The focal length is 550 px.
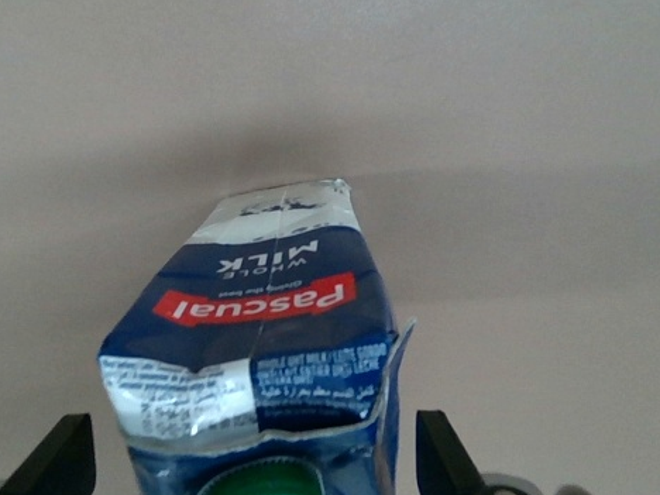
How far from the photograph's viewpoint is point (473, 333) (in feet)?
1.123

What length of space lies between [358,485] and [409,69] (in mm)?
217

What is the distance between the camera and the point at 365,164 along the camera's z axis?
306 millimetres

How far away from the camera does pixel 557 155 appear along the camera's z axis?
12.01 inches

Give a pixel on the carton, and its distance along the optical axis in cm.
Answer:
[260,412], 12.5 cm

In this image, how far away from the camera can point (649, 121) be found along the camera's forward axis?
29.9cm

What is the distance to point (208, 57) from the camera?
285 mm

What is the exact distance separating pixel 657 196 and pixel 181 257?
26.4cm

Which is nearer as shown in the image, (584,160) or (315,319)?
(315,319)

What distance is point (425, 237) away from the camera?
32.1 cm

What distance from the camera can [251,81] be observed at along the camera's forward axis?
0.950ft

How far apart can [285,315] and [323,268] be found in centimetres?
3.2

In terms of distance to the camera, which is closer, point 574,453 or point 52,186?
point 52,186

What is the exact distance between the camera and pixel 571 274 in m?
0.329

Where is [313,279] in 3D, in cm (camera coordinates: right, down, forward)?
(-0.5, 1.0, 16.6)

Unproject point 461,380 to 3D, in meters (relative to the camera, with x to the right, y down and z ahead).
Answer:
(0.082, 0.083, 0.354)

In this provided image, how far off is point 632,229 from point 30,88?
0.349 meters

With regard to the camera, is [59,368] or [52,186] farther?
[59,368]
